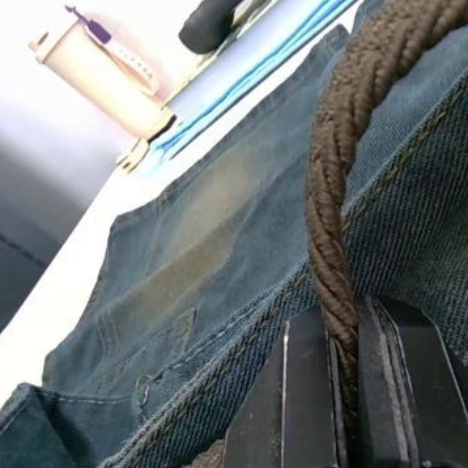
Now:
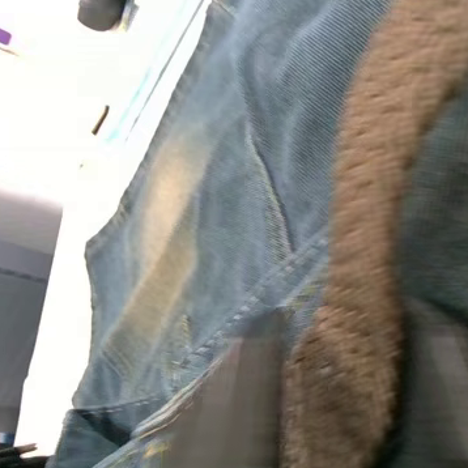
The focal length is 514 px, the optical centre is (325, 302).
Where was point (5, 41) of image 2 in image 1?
[104, 39]
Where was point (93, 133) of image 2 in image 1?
[148, 141]
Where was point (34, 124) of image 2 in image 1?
[95, 121]
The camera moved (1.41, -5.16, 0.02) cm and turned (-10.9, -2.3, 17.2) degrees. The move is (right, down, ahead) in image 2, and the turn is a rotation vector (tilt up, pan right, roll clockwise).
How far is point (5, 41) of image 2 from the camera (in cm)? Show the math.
Match in image 1: (104, 39)
Lens distortion: too large to triangulate
Estimated depth ~ 62.3 cm
